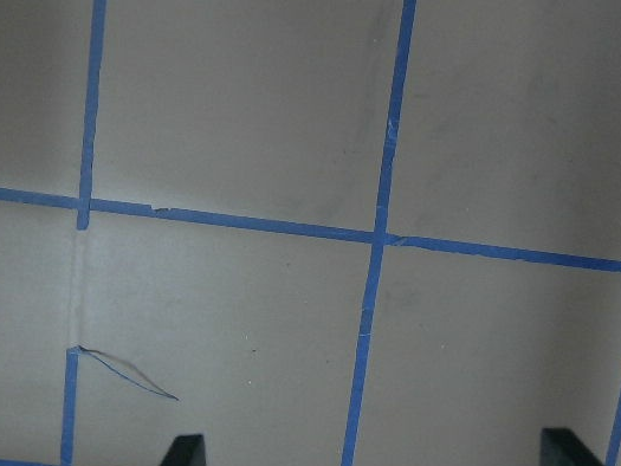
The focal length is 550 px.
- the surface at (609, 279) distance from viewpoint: 0.465 meters
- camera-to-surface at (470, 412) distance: 0.479 meters
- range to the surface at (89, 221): 0.462 meters
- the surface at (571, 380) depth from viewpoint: 0.476 meters
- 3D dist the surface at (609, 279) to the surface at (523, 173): 0.121 meters
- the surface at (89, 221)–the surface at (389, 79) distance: 0.273 meters
